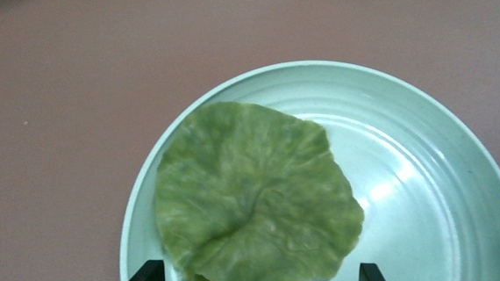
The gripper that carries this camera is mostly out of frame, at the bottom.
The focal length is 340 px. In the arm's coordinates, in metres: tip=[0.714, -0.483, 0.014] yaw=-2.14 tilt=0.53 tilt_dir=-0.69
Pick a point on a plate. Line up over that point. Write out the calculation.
Plate: pixel (445, 237)
Where the gripper would land: (262, 280)
Error right in the image ≈ 0.100 m
Error up in the image ≈ 0.021 m
Image right, in the arm's axes = (cos(yaw), sin(yaw)) = (cos(-2.14), sin(-2.14)) = (-0.539, -0.842)
Image up, in the arm's axes = (-sin(yaw), cos(yaw)) = (0.842, -0.539)
Move = error right · image right + error up · image up = 0.100 · (-0.539, -0.842) + 0.021 · (0.842, -0.539) = (-0.036, -0.096) m
Goal = tip + move = (0.714, -0.483) + (-0.036, -0.096) = (0.678, -0.579) m
Distance to move = √((-0.036)² + (-0.096)²) = 0.103 m
Lined up before the move (within 0.02 m)? 0.103 ≥ 0.02, so no
